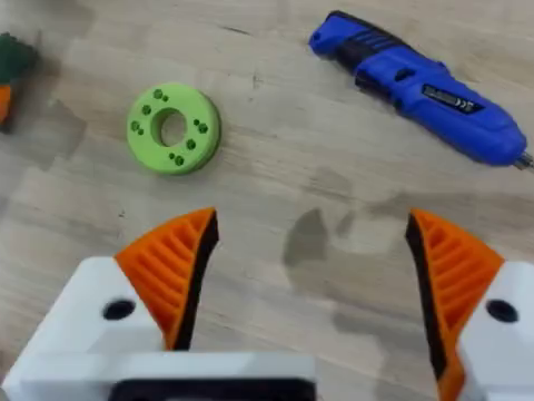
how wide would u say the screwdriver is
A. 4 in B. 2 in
B
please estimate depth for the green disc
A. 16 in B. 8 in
A
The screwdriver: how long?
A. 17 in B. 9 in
B
